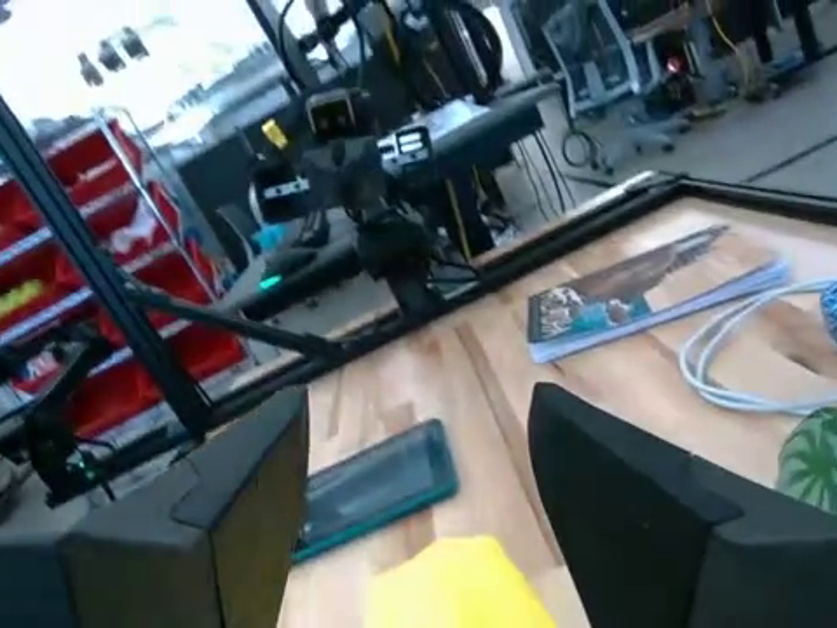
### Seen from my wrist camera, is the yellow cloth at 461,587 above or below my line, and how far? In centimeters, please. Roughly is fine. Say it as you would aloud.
Down twenty centimetres

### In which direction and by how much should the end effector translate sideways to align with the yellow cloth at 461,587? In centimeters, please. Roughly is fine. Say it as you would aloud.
Right four centimetres

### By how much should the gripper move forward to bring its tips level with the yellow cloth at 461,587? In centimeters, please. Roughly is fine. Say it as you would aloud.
Fifteen centimetres

